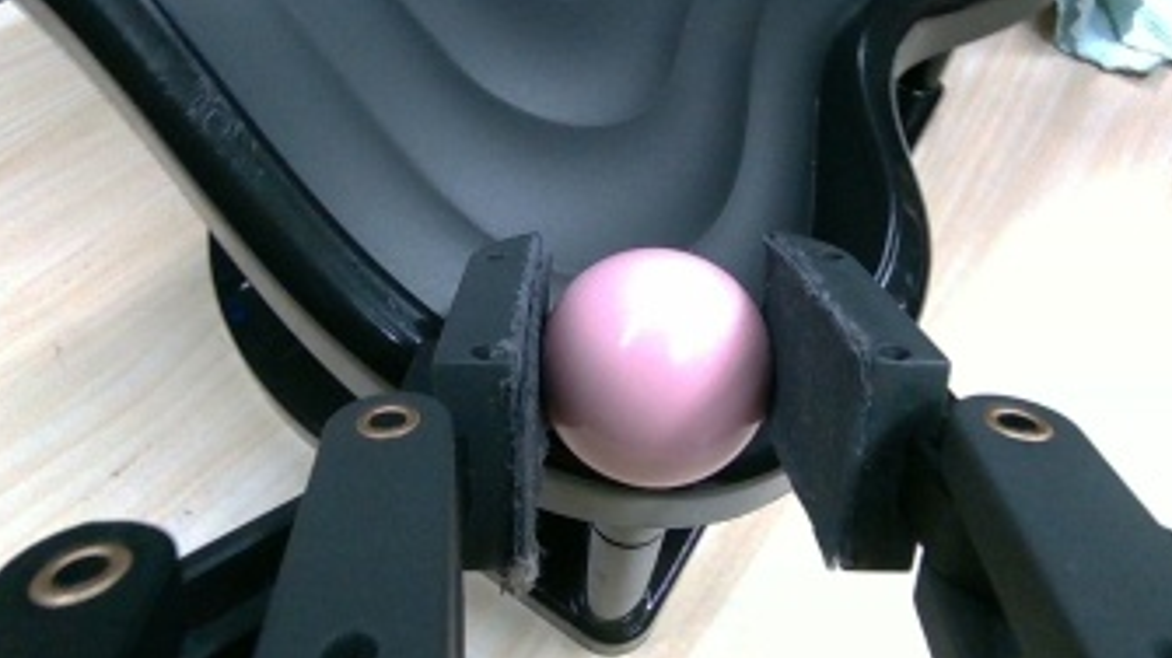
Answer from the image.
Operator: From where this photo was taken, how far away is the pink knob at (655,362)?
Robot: about 8.7cm
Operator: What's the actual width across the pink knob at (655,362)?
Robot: about 2.7cm
